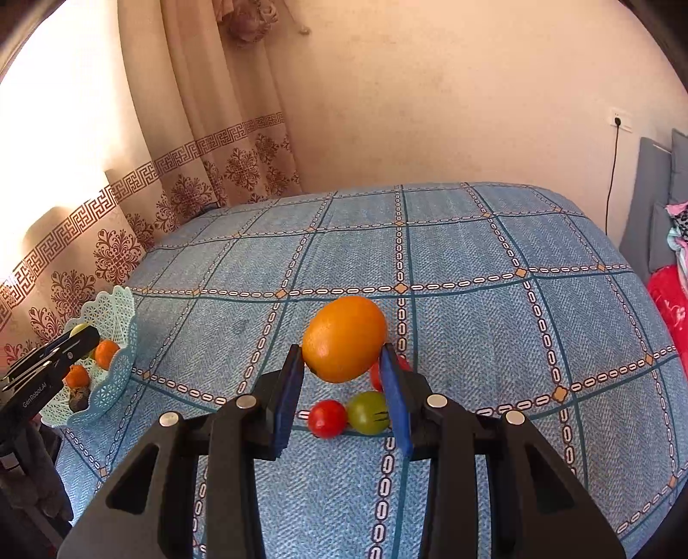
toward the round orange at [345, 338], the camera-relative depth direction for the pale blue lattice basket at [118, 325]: closer
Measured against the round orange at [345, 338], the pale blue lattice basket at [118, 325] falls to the left in the image.
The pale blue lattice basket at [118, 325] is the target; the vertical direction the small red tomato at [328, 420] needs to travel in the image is up.
